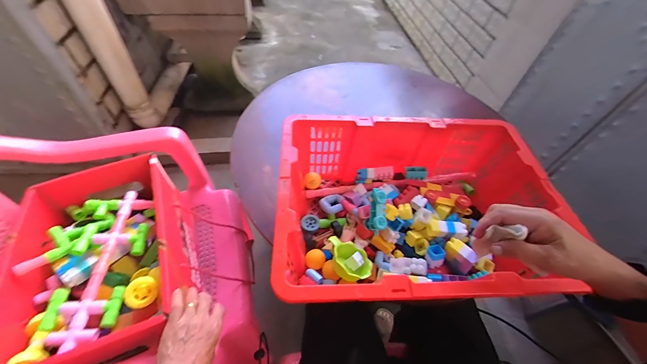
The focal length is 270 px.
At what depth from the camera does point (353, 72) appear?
0.862 metres

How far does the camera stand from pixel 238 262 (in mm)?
660

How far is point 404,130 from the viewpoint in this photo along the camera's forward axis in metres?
0.566

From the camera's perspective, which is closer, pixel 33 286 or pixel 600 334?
pixel 33 286

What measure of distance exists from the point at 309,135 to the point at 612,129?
2.742 feet

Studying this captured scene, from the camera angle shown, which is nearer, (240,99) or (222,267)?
(222,267)

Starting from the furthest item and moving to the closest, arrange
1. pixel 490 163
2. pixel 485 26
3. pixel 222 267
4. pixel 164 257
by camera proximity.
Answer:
pixel 485 26 > pixel 222 267 > pixel 490 163 > pixel 164 257

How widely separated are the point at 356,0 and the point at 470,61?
1.357m

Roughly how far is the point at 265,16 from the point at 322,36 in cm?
43.5

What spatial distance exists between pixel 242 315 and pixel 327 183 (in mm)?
344

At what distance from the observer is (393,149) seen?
1.956 ft

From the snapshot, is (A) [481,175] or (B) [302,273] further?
(A) [481,175]

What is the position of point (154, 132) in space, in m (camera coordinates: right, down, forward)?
(-0.413, -0.121, 0.667)

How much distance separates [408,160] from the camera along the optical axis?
622 millimetres

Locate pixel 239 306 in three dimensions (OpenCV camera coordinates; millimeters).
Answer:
(-184, 271, 592)

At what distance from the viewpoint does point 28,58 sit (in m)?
0.775

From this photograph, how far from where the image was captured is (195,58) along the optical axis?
1314mm

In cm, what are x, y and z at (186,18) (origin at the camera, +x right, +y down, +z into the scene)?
(-56.3, -66.9, 111.7)

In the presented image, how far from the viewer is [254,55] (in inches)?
74.96

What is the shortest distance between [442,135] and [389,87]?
1.181 feet

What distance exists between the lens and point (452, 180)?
0.634 metres

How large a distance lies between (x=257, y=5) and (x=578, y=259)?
2.629 metres

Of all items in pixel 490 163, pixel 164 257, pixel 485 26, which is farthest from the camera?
pixel 485 26
